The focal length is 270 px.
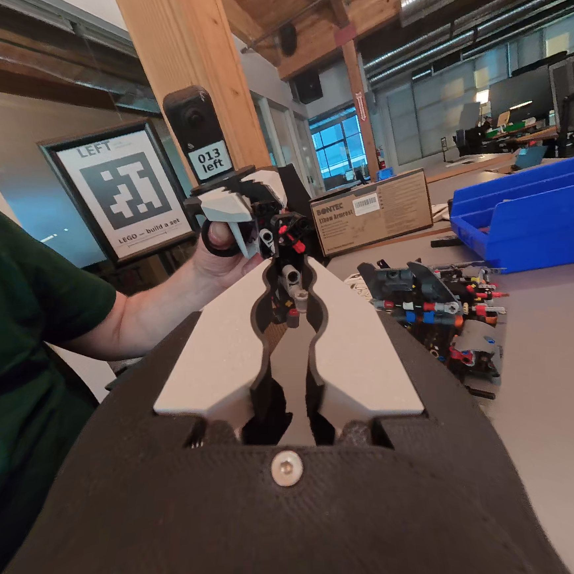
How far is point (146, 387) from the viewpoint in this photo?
6.9cm

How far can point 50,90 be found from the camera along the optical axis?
2.641m

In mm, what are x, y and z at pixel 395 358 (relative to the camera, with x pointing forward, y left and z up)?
(76, -31, -21)

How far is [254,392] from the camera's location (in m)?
0.070

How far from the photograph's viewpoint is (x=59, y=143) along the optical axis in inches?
23.97

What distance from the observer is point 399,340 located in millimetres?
82

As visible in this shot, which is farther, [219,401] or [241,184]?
[241,184]

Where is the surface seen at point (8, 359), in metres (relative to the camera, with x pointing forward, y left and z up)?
(0.282, 0.289, -0.076)

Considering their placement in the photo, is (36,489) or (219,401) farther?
(36,489)

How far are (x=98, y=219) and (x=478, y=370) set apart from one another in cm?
80.8

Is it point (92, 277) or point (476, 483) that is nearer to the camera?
point (476, 483)

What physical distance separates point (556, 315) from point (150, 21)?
0.885 metres

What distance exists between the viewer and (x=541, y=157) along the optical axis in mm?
1027

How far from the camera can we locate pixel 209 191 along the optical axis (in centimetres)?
25.5

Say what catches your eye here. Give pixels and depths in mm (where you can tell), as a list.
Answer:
- wooden post (193,53): 571 mm
- table (556,362): 217 mm
- green sleeve (25,293): 312 mm
- blue bin (539,215): 320 mm
- larger part-built model (436,311)
- brown carton (371,215): 675 mm

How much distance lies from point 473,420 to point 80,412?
0.426m

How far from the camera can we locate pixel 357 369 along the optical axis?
0.073 meters

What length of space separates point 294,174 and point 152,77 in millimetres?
901
